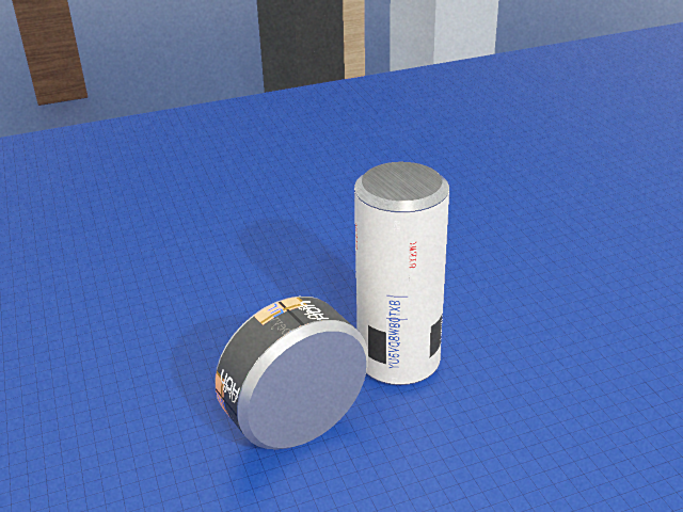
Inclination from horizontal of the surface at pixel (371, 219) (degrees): 90 degrees
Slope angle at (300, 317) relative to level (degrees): 6 degrees
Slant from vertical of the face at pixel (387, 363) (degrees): 0 degrees
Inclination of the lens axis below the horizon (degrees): 34 degrees
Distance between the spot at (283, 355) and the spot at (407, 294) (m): 0.09 meters
